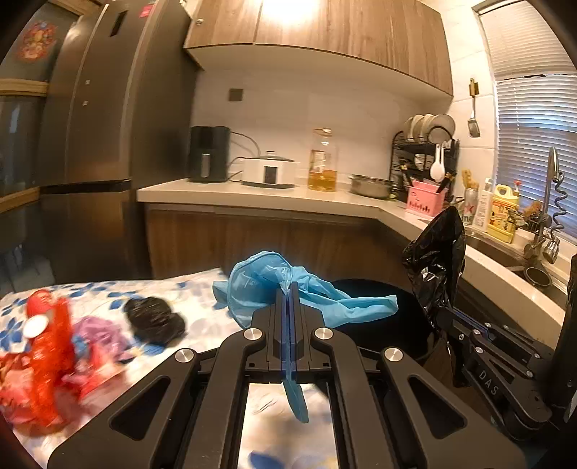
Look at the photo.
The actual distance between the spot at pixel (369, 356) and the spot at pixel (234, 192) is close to 787 mm.
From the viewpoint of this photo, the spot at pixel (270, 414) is 202 mm away.
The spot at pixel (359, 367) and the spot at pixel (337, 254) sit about 850 mm from each other.
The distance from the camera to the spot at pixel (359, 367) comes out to 61 mm.
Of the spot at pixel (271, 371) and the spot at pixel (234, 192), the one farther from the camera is the spot at pixel (234, 192).
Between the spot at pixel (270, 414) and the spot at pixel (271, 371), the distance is 215 mm.
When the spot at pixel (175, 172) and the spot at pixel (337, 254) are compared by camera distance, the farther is the spot at pixel (175, 172).
